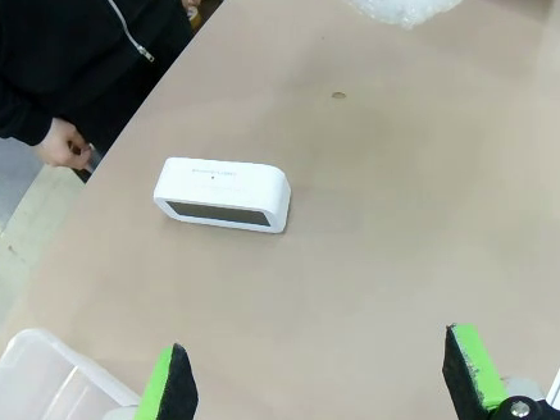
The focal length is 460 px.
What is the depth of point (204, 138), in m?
0.561
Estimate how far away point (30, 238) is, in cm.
161.6
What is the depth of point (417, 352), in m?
0.434
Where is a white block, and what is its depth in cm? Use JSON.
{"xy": [223, 195], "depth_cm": 45.0}
